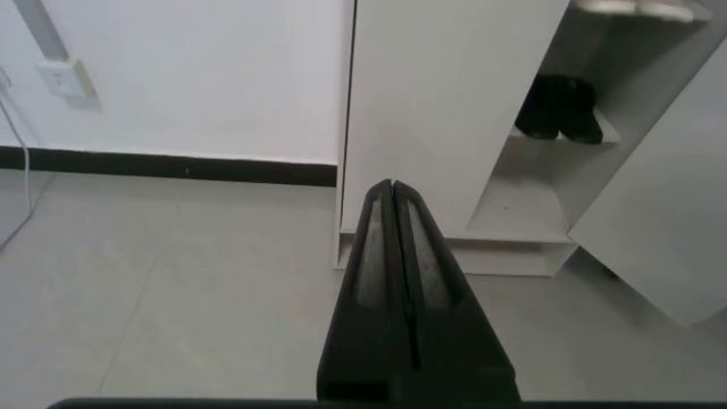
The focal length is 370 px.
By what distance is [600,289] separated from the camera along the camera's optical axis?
948mm

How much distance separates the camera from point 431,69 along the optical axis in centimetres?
52.7

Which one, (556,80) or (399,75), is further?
(556,80)

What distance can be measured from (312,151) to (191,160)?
0.334 meters

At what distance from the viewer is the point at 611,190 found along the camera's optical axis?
2.347ft

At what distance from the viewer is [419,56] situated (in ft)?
1.674

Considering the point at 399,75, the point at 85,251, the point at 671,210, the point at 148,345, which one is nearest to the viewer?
the point at 399,75

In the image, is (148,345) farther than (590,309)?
No

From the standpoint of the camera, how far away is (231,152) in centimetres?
100.3

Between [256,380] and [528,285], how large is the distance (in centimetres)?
68.2

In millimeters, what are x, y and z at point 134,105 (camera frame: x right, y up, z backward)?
(-554, 254, -897)

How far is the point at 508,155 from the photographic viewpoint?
39.66 inches

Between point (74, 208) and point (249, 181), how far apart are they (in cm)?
44.9

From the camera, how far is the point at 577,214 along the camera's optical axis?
2.701ft

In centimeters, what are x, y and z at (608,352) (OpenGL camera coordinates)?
(57.0, -33.2, -84.2)

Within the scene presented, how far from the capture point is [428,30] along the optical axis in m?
0.485

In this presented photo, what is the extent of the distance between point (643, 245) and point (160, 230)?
1078 millimetres

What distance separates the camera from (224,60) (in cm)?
82.2

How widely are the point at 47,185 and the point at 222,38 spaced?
2.197ft

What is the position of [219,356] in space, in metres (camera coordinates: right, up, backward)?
(-0.291, -0.302, -0.754)

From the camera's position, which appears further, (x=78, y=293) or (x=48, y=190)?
(x=48, y=190)

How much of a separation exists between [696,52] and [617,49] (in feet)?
0.626

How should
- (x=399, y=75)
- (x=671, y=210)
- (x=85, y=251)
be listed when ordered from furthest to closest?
(x=85, y=251), (x=671, y=210), (x=399, y=75)
